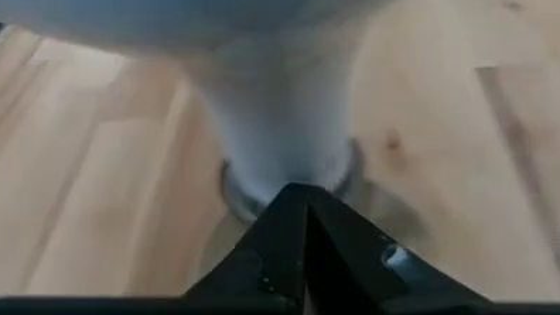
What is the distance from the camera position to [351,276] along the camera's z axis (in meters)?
0.069

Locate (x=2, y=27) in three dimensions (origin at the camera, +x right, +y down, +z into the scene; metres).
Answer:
(-0.241, -0.112, 0.381)

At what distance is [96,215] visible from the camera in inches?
8.95

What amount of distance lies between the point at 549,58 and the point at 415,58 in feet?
0.230

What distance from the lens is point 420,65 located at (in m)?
0.265

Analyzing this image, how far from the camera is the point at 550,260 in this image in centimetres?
18.1

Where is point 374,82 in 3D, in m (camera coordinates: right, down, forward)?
(0.053, -0.043, 0.262)

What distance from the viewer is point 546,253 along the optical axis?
0.183 m

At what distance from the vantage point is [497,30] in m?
0.275

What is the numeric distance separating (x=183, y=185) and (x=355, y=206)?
0.086m

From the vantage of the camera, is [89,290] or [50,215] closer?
[89,290]

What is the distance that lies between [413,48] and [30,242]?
0.766 ft

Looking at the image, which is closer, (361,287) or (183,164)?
(361,287)

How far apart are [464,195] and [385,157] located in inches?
1.55

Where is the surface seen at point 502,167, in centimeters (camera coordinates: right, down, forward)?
(10.0, 0.4, 21.2)

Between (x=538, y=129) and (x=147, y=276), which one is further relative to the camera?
(x=538, y=129)

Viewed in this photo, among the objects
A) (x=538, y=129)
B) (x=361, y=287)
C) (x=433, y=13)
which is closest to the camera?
(x=361, y=287)

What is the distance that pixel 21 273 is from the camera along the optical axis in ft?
0.692

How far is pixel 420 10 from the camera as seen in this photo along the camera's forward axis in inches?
11.83

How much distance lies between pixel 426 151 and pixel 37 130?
226 mm

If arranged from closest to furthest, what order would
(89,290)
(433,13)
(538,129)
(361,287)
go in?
1. (361,287)
2. (89,290)
3. (538,129)
4. (433,13)

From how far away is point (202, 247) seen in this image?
20.6cm

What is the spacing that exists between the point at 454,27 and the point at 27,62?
0.987 feet
